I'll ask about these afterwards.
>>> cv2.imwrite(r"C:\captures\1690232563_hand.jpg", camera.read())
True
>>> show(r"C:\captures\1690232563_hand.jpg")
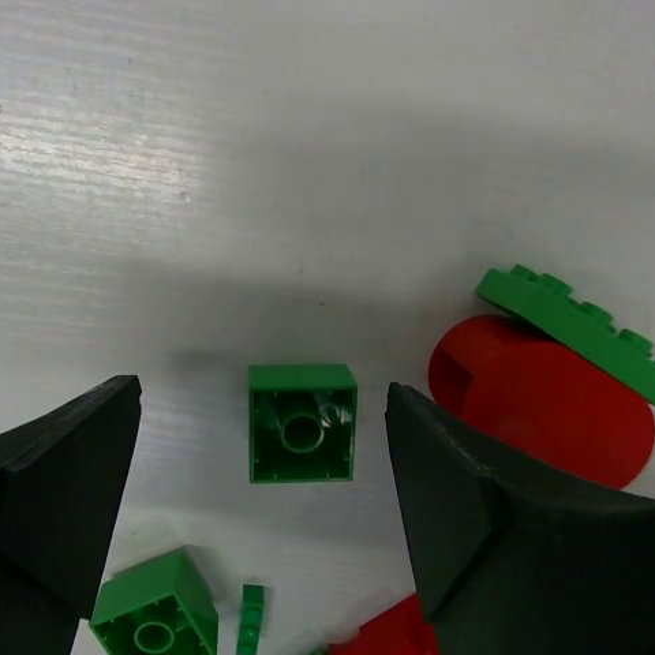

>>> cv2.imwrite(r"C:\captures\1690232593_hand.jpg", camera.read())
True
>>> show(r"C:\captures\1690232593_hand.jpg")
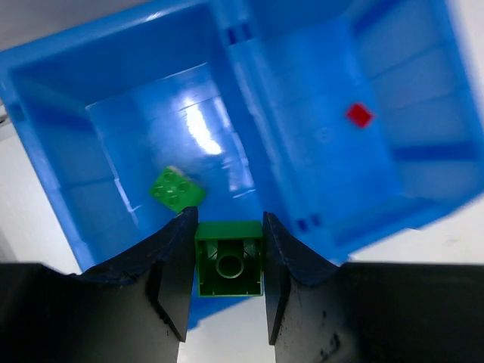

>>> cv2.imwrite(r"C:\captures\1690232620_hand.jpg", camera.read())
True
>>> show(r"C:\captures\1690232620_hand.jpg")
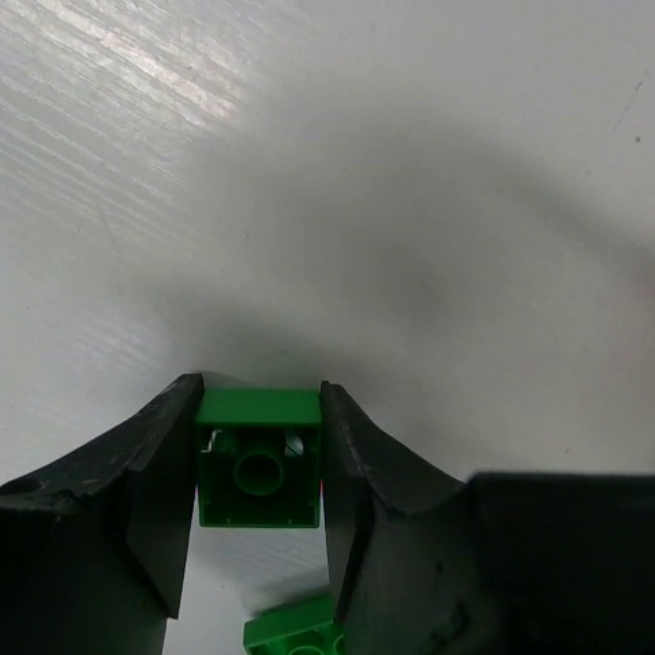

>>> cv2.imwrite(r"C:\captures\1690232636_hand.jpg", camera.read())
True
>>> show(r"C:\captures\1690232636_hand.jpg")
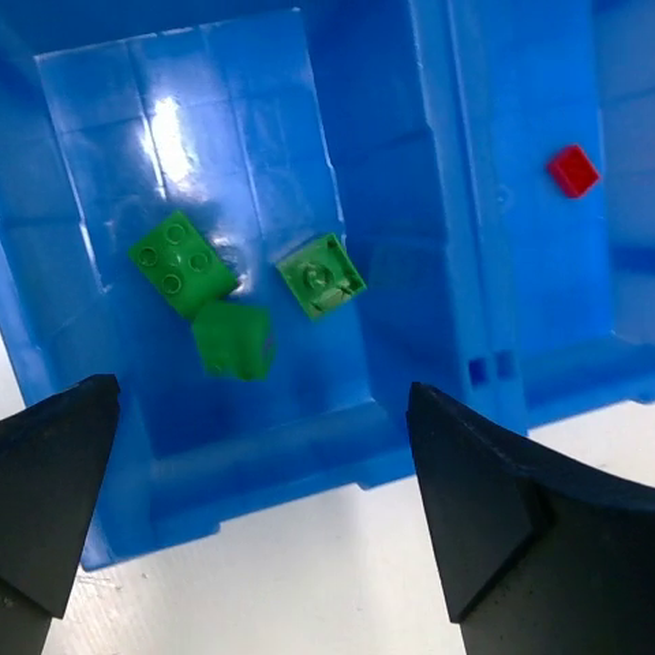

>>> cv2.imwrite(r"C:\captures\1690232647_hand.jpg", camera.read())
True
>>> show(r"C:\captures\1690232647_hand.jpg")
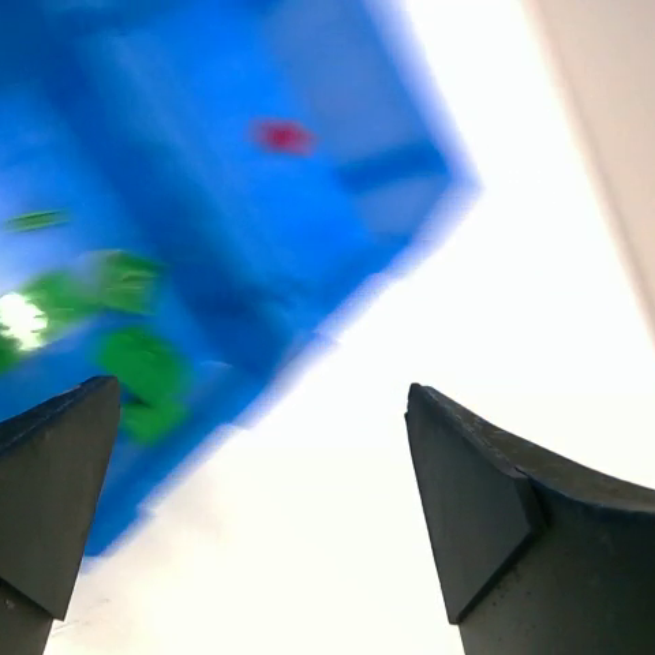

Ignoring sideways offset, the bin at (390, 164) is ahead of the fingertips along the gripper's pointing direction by 217 millimeters.
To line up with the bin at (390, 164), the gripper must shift right.
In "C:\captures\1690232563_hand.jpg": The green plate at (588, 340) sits 146 millimeters from the camera.
